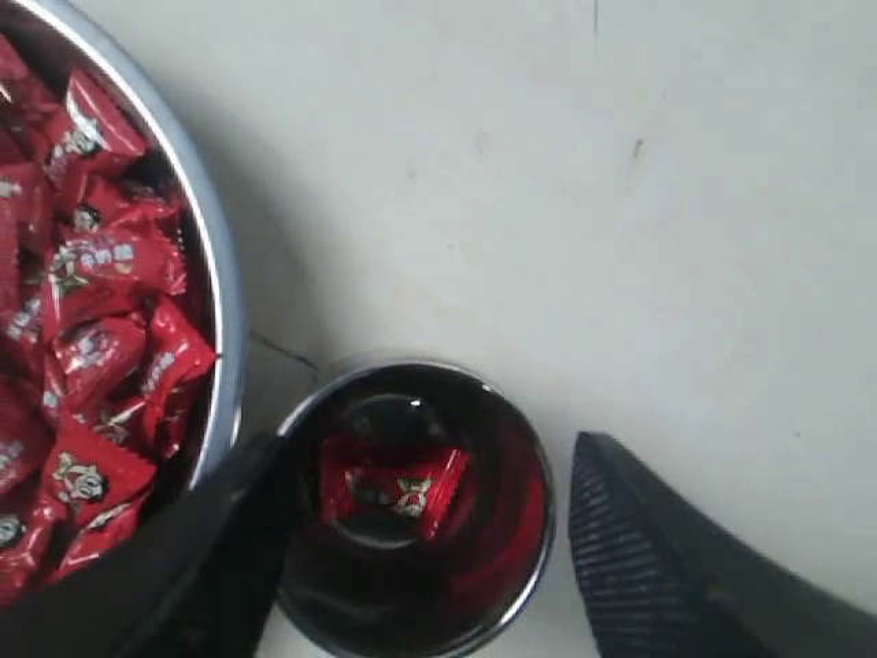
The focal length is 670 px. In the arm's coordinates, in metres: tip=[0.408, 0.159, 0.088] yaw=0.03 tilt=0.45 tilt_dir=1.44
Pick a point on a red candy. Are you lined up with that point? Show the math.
Red candy: at (89, 136)
Where the gripper would land: (404, 426)
Gap right in the image ≈ -0.096 m
Gap up in the image ≈ 0.084 m
Image right, in the arm's axes = (cos(yaw), sin(yaw)) = (cos(0.03), sin(0.03)) = (1.000, 0.030)
Image up, in the arm's axes = (-sin(yaw), cos(yaw)) = (-0.030, 1.000)
Move = gap right × image right + gap up × image up = -0.096 × (1.000, 0.030) + 0.084 × (-0.030, 1.000) = (-0.099, 0.081) m
Target = tip + move = (0.408, 0.159) + (-0.099, 0.081) = (0.309, 0.240) m
Distance to move = √((-0.099)² + 0.081²) = 0.128 m
Lined up (within 0.02 m)? 0.128 ≥ 0.02, so no
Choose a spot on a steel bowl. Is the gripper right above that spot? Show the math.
Steel bowl: at (52, 34)
Where the gripper would land: (404, 426)
Gap right in the image ≈ -0.103 m
Gap up in the image ≈ 0.110 m
Image right, in the arm's axes = (cos(yaw), sin(yaw)) = (cos(0.03), sin(0.03)) = (1.000, 0.030)
Image up, in the arm's axes = (-sin(yaw), cos(yaw)) = (-0.030, 1.000)
Move = gap right × image right + gap up × image up = -0.103 × (1.000, 0.030) + 0.110 × (-0.030, 1.000) = (-0.106, 0.107) m
Target = tip + move = (0.408, 0.159) + (-0.106, 0.107) = (0.302, 0.266) m
Distance to move = √((-0.106)² + 0.107²) = 0.151 m
Lined up (within 0.02 m)? 0.151 ≥ 0.02, so no
